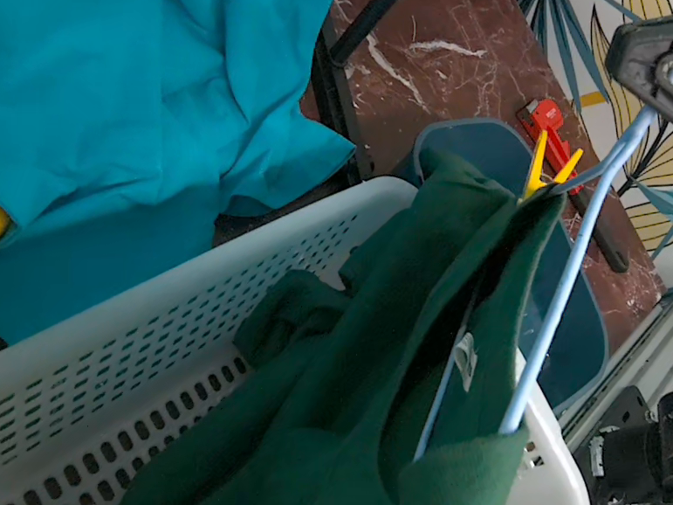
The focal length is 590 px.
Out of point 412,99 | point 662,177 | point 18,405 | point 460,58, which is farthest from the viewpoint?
point 662,177

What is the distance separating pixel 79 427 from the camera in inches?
13.26

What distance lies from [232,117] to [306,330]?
0.16 meters

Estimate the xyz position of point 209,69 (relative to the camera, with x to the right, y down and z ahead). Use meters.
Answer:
(-0.083, -0.118, 0.413)

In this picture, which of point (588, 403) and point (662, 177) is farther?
point (662, 177)

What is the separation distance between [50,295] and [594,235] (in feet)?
1.85

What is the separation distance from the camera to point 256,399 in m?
0.34

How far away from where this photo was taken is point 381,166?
0.53 meters

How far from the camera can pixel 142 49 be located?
376 millimetres

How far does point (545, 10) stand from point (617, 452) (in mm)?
556

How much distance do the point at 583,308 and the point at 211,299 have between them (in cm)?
36.5

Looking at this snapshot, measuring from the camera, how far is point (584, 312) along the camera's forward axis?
530 millimetres

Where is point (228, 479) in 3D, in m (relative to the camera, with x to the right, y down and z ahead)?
(-0.052, 0.108, 0.321)

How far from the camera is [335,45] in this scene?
49.6 cm

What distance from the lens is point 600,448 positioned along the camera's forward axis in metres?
0.53

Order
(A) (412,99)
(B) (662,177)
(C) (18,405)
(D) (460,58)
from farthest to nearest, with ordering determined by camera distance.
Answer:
(B) (662,177) → (D) (460,58) → (A) (412,99) → (C) (18,405)

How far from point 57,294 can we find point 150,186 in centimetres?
7.6

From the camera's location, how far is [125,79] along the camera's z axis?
375 mm

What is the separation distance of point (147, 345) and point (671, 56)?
0.27 m

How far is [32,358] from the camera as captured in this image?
253 mm

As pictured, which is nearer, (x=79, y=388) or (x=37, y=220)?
(x=79, y=388)

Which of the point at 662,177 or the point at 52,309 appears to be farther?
the point at 662,177

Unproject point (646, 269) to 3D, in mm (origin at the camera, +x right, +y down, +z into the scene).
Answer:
(405, 21, 711)
